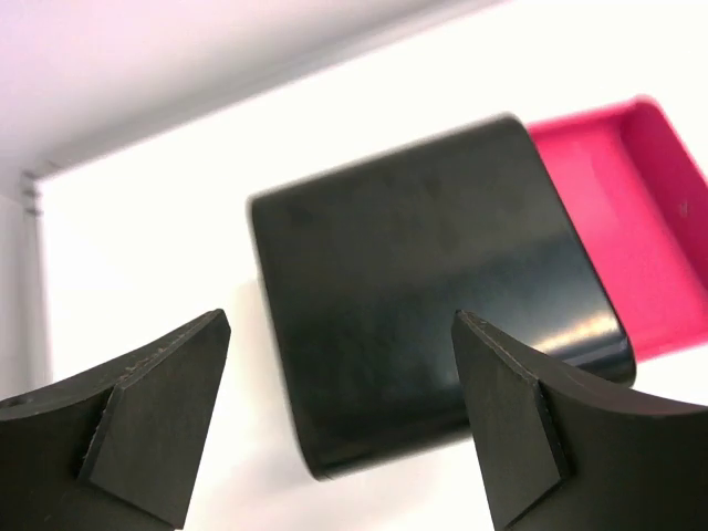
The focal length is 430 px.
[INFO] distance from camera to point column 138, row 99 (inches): 21.7
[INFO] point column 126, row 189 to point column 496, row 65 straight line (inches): 18.8
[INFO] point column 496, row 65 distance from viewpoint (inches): 20.1
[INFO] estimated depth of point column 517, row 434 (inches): 3.7
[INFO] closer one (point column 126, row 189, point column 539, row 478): point column 539, row 478
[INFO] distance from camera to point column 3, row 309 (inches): 21.3
